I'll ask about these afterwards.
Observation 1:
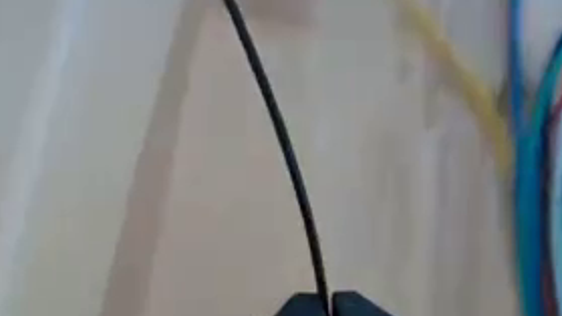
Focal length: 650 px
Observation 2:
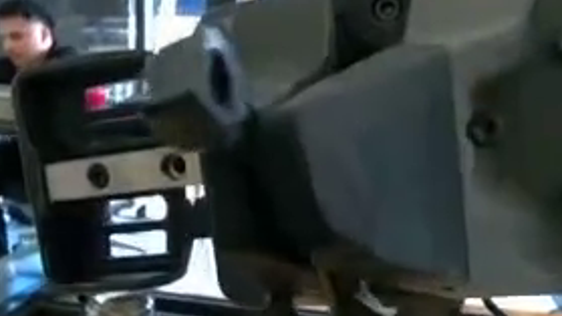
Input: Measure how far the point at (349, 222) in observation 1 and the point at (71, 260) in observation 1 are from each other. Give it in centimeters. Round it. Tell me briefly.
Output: It comes to 9 centimeters.
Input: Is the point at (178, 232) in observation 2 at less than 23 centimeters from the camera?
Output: yes
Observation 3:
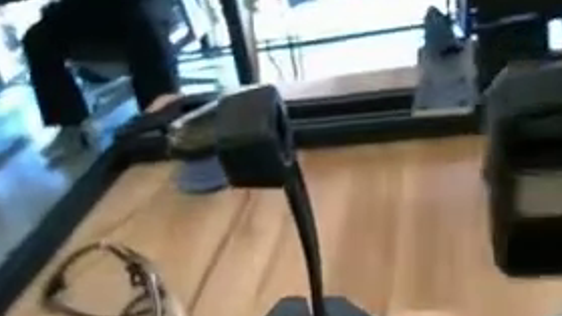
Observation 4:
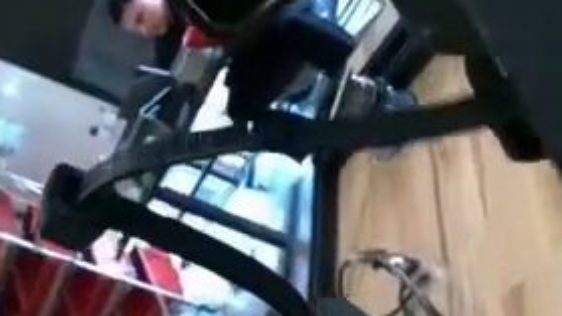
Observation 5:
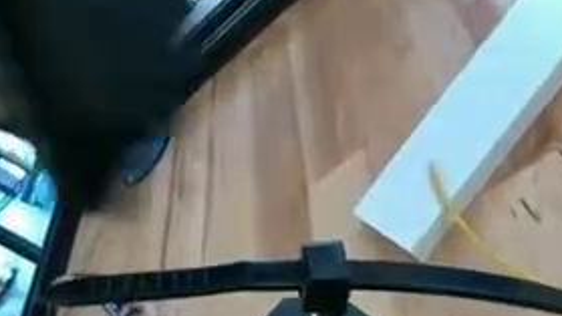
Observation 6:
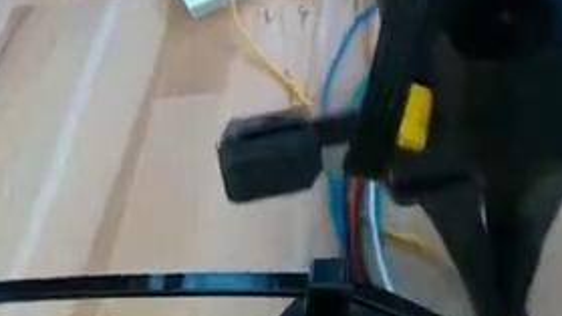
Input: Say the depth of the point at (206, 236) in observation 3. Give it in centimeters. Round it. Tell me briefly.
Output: Looks like 47 centimeters.
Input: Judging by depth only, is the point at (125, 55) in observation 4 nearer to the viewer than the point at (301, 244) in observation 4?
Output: no
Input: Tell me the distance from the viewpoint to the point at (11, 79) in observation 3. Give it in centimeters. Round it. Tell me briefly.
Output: Close to 302 centimeters.
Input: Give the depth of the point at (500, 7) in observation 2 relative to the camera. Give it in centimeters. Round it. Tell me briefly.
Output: That's 11 centimeters.
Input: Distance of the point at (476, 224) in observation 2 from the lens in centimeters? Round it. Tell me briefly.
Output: Approximately 11 centimeters.
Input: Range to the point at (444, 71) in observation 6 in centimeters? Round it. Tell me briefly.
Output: 18 centimeters from the camera.
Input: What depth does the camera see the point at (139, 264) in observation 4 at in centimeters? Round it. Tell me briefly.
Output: Roughly 314 centimeters.
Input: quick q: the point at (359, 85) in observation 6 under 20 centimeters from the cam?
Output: no
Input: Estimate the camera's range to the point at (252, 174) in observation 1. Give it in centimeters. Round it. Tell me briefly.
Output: 22 centimeters, roughly.
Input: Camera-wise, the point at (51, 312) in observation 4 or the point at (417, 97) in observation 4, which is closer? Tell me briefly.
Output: Pretty sure it's the point at (417, 97) in observation 4.
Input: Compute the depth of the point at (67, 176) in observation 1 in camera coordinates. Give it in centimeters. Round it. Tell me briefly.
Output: It's roughly 21 centimeters from the lens.
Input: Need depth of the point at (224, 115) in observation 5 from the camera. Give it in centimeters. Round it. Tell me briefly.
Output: The point at (224, 115) in observation 5 sits about 48 centimeters away.
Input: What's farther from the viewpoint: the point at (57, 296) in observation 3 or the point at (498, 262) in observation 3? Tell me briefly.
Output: The point at (57, 296) in observation 3 is deeper.
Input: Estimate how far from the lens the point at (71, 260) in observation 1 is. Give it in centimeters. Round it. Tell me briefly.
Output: I'd say 20 centimeters.
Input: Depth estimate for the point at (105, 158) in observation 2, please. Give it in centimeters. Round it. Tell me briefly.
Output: That's 15 centimeters.
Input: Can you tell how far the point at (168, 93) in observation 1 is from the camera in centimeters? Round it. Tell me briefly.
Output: Roughly 22 centimeters from the viewpoint.
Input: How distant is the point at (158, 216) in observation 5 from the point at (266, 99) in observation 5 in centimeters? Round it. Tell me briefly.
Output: I'd say 11 centimeters.
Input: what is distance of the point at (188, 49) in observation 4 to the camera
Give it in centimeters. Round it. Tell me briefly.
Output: 188 centimeters.
